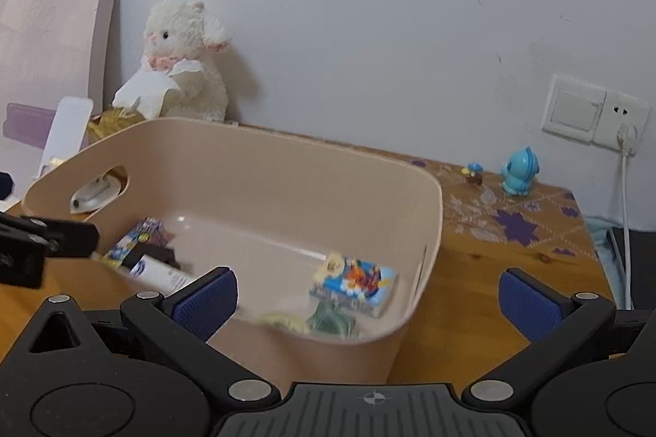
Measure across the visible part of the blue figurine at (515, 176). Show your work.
Real size ≈ 7.3 cm
Edges: (508, 193), (530, 148)
Size in the image = √((530 - 508)² + (193 - 148)²) = 50 px
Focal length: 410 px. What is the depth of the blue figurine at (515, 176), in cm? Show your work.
Depth = focal length × real size / size in the image = 410 × 7.3 / 50 = 59.9 cm
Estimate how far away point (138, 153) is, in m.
0.36
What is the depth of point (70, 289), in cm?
21.4
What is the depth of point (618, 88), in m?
0.54
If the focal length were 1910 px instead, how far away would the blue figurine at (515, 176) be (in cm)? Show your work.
Depth = focal length × real size / size in the image = 1910 × 7.3 / 50 = 278.9 cm
